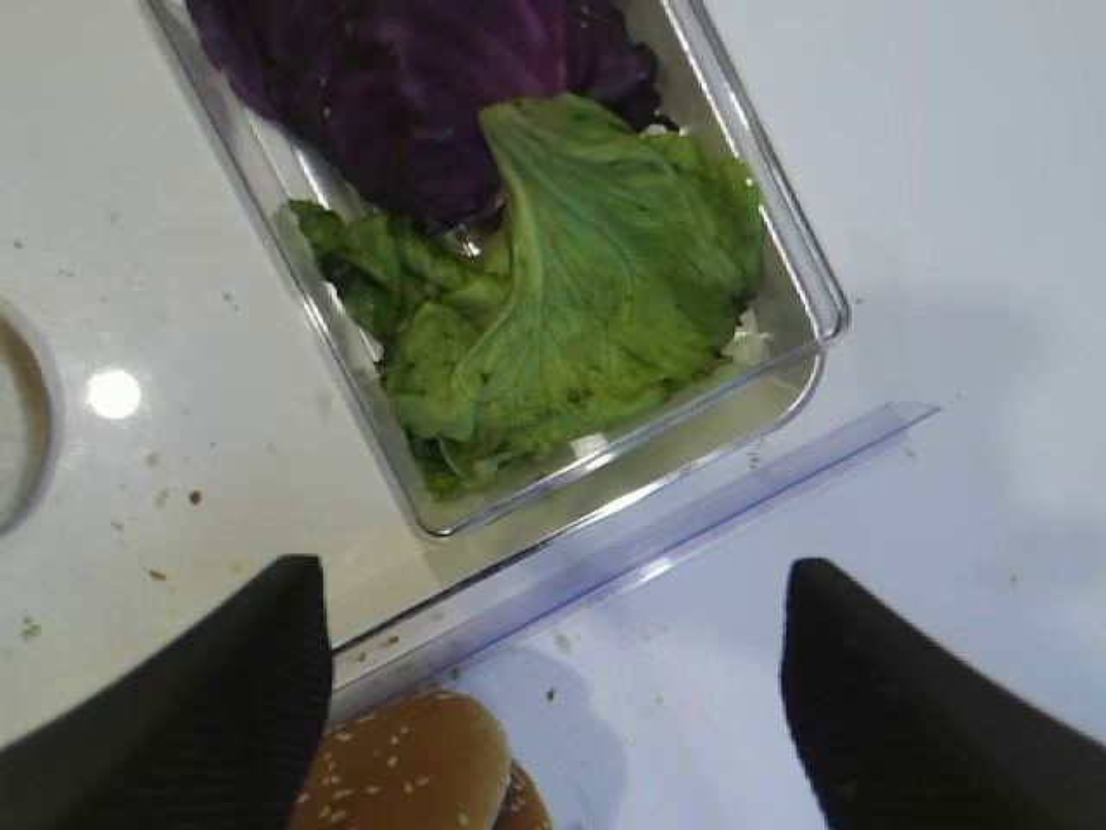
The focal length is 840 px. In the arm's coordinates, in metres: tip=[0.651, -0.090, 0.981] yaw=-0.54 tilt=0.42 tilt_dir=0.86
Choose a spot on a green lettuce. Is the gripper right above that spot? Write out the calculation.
Green lettuce: at (600, 303)
Going straight down, the gripper lands at: (515, 506)
Offset right in the image ≈ 0.024 m
Offset up in the image ≈ 0.063 m
Image right, in the arm's axes = (cos(yaw), sin(yaw)) = (cos(-0.54), sin(-0.54)) = (0.858, -0.514)
Image up, in the arm's axes = (-sin(yaw), cos(yaw)) = (0.514, 0.858)
Move = offset right × image right + offset up × image up = 0.024 × (0.858, -0.514) + 0.063 × (0.514, 0.858) = (0.053, 0.042) m
Target = tip + move = (0.651, -0.090) + (0.053, 0.042) = (0.704, -0.048) m
Length of the move = √(0.053² + 0.042²) = 0.068 m
Lined up (within 0.02 m)? 0.068 ≥ 0.02, so no
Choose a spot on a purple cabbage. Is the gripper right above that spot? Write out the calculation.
Purple cabbage: at (382, 82)
Going straight down, the gripper lands at: (515, 506)
Offset right in the image ≈ -0.040 m
Offset up in the image ≈ 0.119 m
Image right, in the arm's axes = (cos(yaw), sin(yaw)) = (cos(-0.54), sin(-0.54)) = (0.858, -0.514)
Image up, in the arm's axes = (-sin(yaw), cos(yaw)) = (0.514, 0.858)
Move = offset right × image right + offset up × image up = -0.040 × (0.858, -0.514) + 0.119 × (0.514, 0.858) = (0.027, 0.123) m
Target = tip + move = (0.651, -0.090) + (0.027, 0.123) = (0.678, 0.033) m
Length of the move = √(0.027² + 0.123²) = 0.126 m
Lined up (within 0.02 m)? 0.126 ≥ 0.02, so no
